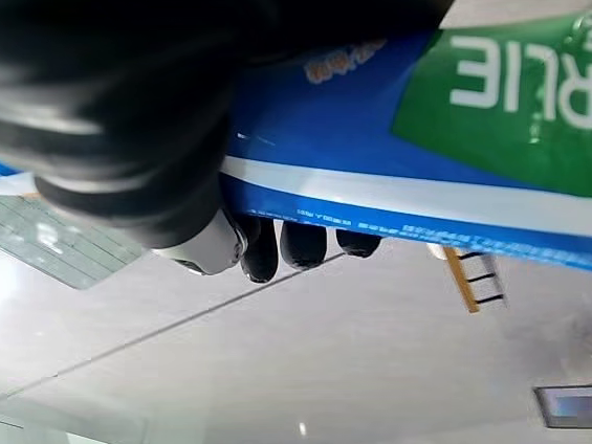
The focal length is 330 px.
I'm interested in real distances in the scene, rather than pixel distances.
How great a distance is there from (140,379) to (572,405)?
3.527 feet

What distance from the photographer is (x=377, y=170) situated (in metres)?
0.08

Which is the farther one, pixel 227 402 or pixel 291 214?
pixel 227 402

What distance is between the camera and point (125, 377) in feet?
3.06

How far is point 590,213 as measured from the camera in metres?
0.07

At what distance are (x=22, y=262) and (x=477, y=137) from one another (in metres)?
0.73

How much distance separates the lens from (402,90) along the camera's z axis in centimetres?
8.4

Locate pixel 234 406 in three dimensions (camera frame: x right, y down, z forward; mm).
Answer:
(-214, 640, 1107)

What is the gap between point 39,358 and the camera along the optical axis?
0.84 metres

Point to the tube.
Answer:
(429, 174)

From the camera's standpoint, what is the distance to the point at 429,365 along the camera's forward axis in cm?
87.1

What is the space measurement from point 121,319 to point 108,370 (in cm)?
31.5

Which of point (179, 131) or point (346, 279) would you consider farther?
point (346, 279)

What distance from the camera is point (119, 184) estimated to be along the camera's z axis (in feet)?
0.23

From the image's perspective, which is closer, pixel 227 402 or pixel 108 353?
pixel 108 353

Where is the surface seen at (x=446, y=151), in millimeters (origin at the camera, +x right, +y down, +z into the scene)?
(34, -16, 80)

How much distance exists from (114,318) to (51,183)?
2.493ft

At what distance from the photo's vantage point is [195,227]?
9.4 cm
